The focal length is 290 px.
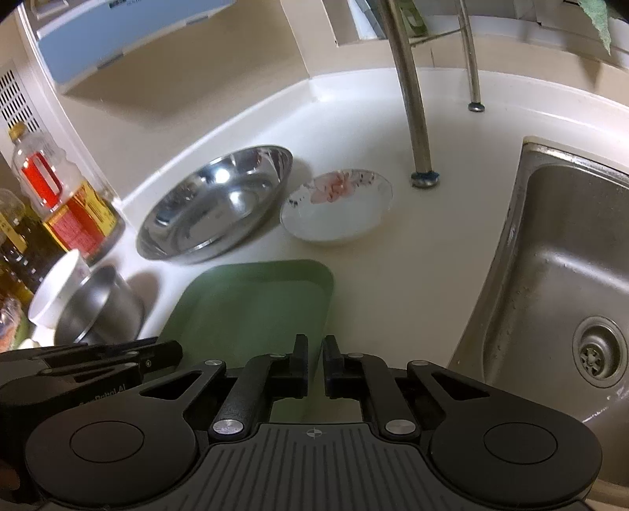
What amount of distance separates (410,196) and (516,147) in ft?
0.573

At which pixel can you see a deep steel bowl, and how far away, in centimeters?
(98, 314), 20.8 centimeters

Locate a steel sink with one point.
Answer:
[569,283]

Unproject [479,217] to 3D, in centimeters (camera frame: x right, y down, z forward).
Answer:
(14.1, -4.6, 22.0)

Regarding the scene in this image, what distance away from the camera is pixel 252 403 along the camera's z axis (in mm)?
67

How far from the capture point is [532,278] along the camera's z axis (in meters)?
0.353

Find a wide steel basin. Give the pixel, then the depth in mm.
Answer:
(216,200), 360 mm

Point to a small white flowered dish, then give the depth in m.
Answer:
[336,202], 0.282 m

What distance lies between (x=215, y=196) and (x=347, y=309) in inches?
10.15

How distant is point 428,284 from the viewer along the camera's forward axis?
19.5 centimetres

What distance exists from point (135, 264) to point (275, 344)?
278 millimetres

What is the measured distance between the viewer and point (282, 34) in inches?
18.18

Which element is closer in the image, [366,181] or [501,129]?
[366,181]

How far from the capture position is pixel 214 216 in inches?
13.35

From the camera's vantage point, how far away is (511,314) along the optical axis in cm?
33.3

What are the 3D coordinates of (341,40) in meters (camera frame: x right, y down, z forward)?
(0.058, -0.466, 0.456)

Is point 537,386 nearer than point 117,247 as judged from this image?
Yes

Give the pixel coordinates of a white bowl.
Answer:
[54, 291]

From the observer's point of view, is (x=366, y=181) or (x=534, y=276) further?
(x=534, y=276)

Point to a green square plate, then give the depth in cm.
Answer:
[251,310], 20.3 cm

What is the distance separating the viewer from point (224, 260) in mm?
278

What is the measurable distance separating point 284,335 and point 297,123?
0.444 metres

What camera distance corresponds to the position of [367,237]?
0.800ft
